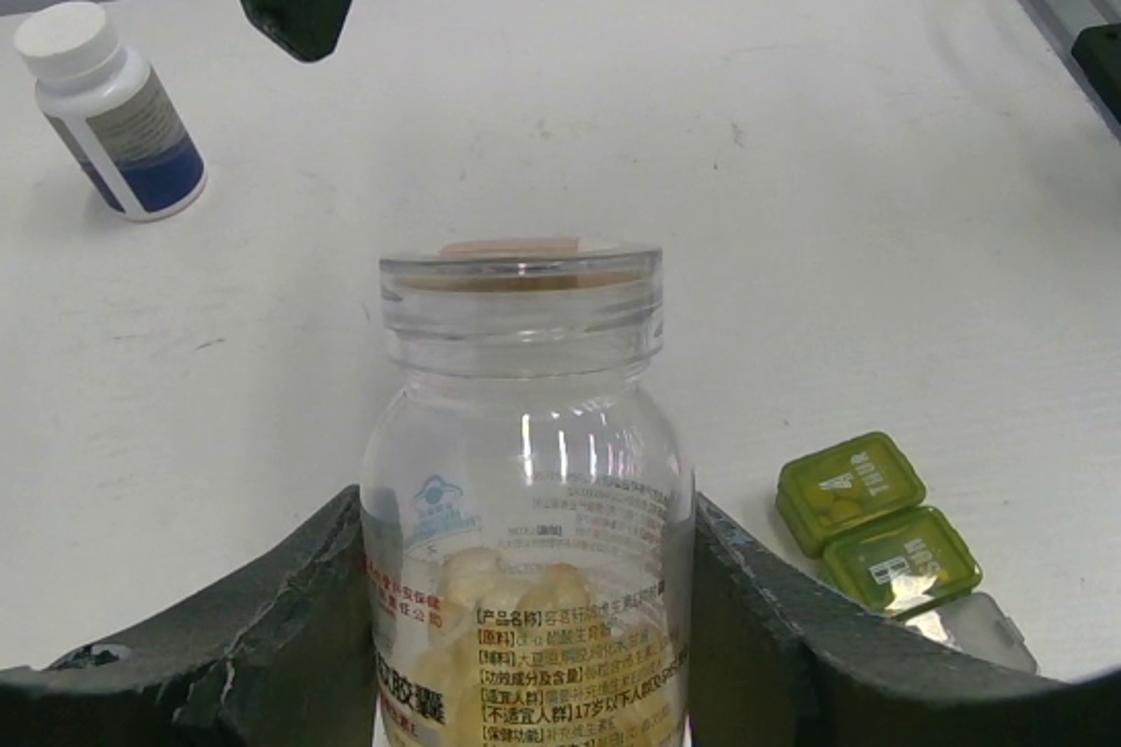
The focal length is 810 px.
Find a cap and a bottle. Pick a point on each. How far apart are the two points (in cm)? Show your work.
Cap: pixel (66, 40), depth ≈ 32.5 cm
Bottle: pixel (103, 97), depth ≈ 33.8 cm
Gap across the image ≈ 2.0 cm
Depth gap = 33.8 - 32.5 = 1.3 cm
Straight-line distance = sqrt(gap across the image^2 + depth gap^2) = sqrt(2.0^2 + 1.3^2) = 2.4 cm
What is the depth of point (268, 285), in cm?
36.2
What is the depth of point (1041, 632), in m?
0.25
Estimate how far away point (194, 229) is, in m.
0.39
